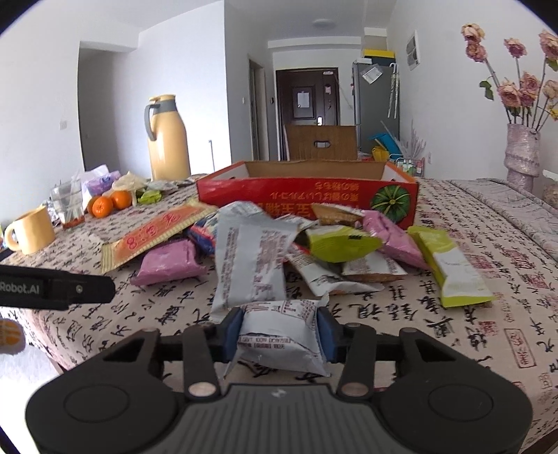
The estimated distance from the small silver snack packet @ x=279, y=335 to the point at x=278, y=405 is 66 mm.
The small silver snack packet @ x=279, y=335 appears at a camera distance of 116 mm.
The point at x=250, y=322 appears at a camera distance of 123 mm.
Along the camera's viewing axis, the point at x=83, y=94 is 2716 mm out.
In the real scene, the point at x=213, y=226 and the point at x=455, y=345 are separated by 248 mm, point to point.
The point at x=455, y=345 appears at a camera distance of 148 mm.
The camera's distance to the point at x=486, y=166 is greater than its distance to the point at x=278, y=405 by 843 mm.
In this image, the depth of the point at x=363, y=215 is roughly 285 mm.
